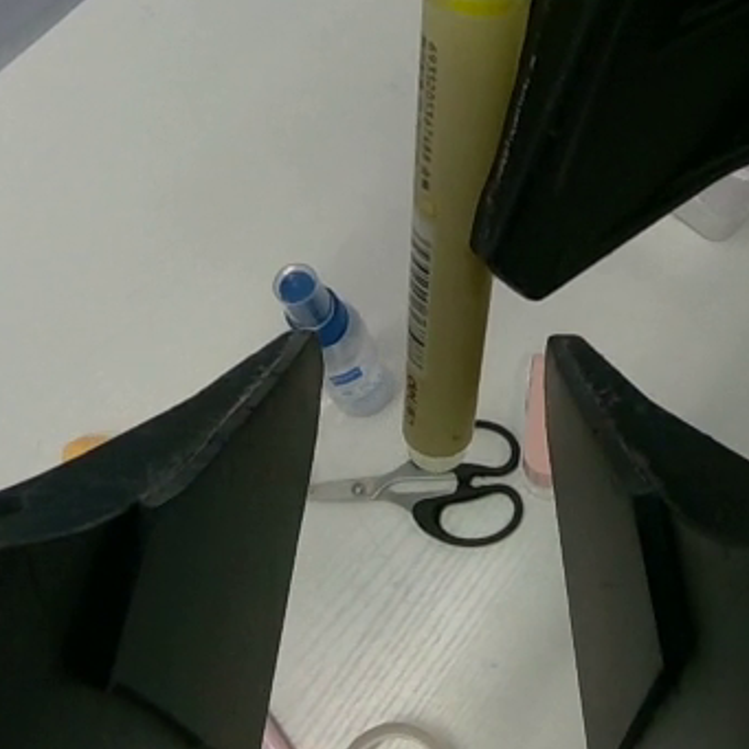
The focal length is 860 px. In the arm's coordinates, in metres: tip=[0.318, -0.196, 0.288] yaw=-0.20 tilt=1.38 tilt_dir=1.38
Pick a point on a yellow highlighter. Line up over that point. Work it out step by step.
Yellow highlighter: at (457, 216)
Spot straight below the gripper: (496, 576)
Error right in the picture ≈ 0.009 m (measured parallel to the ground, though from here the point appears left of the landing spot)
Error up in the picture ≈ -0.005 m (measured parallel to the ground, though from here the point appears above the landing spot)
Picture right, in the arm's axes = (cos(yaw), sin(yaw)) = (cos(-0.20), sin(-0.20)) = (0.980, -0.199)
Picture up, in the arm's axes = (-sin(yaw), cos(yaw)) = (0.199, 0.980)
Move = error right × picture right + error up × picture up = 0.009 × (0.980, -0.199) + (-0.005) × (0.199, 0.980) = (0.008, -0.007) m
Target = tip + move = (0.318, -0.196) + (0.008, -0.007) = (0.326, -0.203) m
Distance to move = √(0.008² + (-0.007)²) = 0.011 m
Lined up before the move (within 0.02 m)? 0.011 < 0.02, so yes
